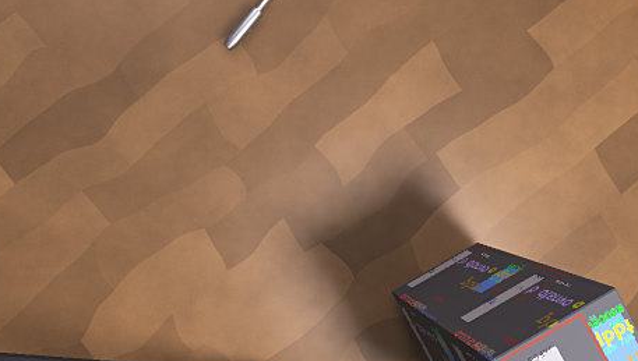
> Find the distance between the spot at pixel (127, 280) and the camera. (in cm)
about 61.0 centimeters
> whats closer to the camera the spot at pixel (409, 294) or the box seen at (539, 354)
the box seen at (539, 354)
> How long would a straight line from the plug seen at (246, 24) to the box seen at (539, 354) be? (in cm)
about 30.0 centimeters
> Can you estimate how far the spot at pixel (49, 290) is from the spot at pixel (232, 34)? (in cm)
about 22.4 centimeters
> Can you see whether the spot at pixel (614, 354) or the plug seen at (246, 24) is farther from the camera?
the plug seen at (246, 24)
